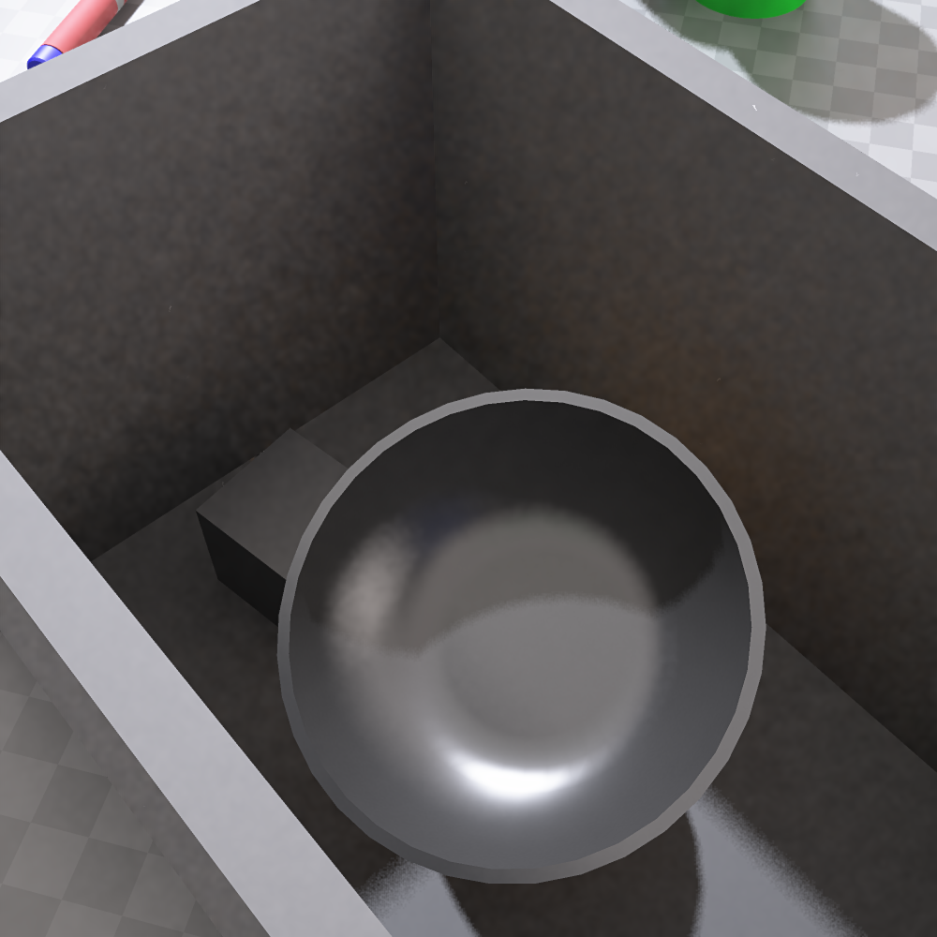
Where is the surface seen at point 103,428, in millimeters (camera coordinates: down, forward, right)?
(-12, 372, -110)

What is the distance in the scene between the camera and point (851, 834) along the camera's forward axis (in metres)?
0.35

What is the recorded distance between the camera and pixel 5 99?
0.944 feet

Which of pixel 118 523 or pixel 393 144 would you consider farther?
pixel 118 523

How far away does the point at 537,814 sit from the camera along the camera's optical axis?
0.28m

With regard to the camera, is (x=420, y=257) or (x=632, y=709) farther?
(x=420, y=257)

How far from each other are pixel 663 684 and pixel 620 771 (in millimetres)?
23

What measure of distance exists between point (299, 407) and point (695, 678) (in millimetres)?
200

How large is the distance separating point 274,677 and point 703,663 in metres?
0.15

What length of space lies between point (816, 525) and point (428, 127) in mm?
170

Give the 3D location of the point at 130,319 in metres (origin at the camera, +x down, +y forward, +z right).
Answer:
(-0.042, 0.351, -0.096)

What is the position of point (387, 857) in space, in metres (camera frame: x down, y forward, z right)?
(0.111, 0.351, -0.023)

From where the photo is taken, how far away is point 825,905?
344 millimetres

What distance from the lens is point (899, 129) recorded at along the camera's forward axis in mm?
543

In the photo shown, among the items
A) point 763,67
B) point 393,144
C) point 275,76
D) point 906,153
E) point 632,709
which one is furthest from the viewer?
point 763,67

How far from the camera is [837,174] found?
272mm

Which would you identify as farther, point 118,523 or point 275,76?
point 118,523

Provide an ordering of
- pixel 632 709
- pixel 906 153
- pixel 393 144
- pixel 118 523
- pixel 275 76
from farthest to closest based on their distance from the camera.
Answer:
pixel 906 153 > pixel 118 523 > pixel 393 144 > pixel 275 76 > pixel 632 709

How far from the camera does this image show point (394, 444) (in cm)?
30.2

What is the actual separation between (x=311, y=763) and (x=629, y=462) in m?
0.10

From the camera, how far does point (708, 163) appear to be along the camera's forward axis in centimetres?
29.8

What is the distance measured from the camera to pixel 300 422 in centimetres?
44.0

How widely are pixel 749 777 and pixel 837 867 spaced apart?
0.03 m
